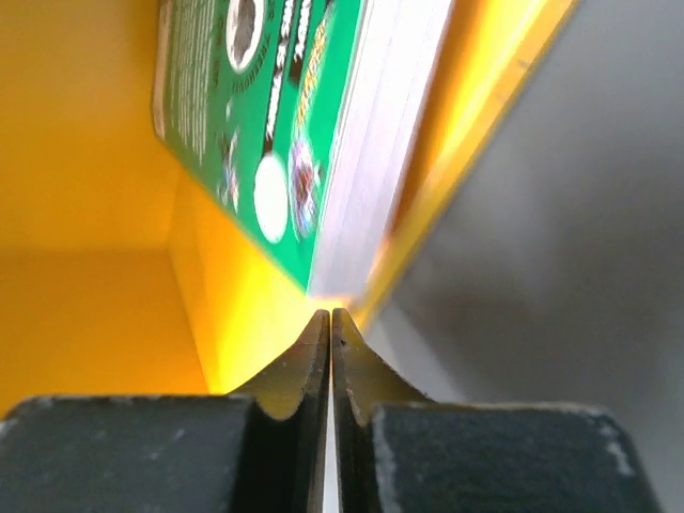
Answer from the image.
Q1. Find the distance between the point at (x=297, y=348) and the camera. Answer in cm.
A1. The camera is 10.4 cm from the point at (x=297, y=348).

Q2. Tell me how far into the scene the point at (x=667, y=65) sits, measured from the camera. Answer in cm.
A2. I'd estimate 8.6 cm.

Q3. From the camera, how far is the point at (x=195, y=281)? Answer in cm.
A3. About 31.4 cm from the camera.

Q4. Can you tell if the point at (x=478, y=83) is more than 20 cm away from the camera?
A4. no

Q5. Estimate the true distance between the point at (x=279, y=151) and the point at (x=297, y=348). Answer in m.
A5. Looks like 0.065 m.

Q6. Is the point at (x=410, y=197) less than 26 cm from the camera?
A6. yes

